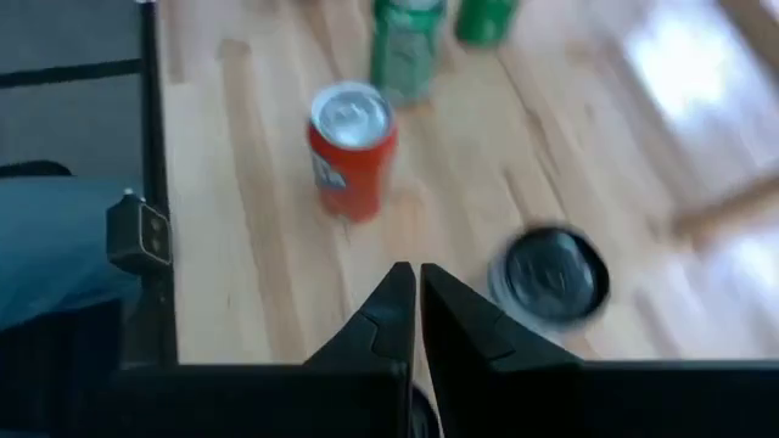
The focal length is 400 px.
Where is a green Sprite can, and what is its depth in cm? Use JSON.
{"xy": [409, 18], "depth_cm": 31.9}
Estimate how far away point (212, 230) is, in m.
0.352
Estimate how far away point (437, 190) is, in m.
0.386
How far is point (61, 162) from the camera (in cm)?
128.0
